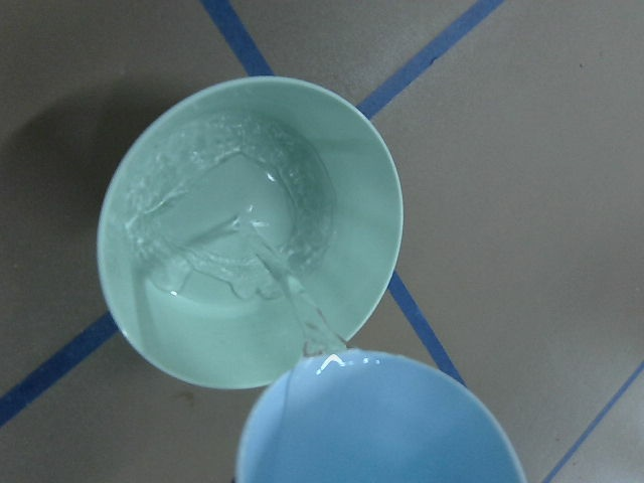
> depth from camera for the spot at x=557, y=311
35.2 centimetres.
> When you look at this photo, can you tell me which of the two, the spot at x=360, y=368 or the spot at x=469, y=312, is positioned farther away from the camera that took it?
The spot at x=469, y=312.
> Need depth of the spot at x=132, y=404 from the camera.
20.9 centimetres.
